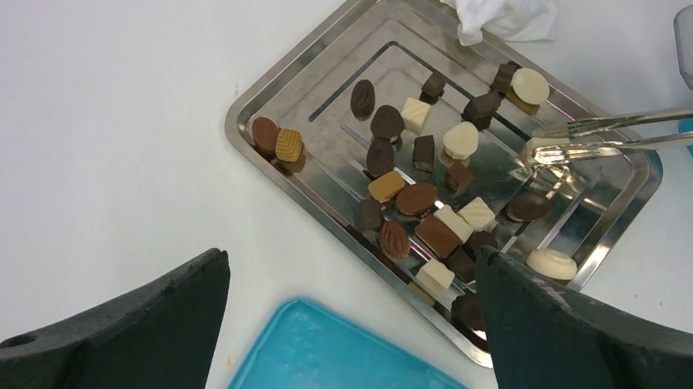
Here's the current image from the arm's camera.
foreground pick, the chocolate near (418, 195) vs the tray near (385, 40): The chocolate
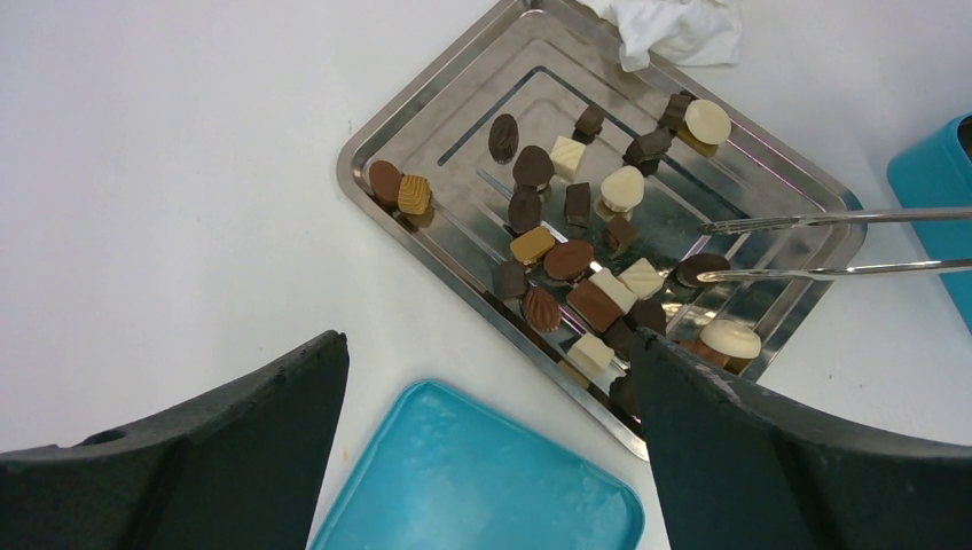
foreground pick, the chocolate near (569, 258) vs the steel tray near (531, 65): The chocolate
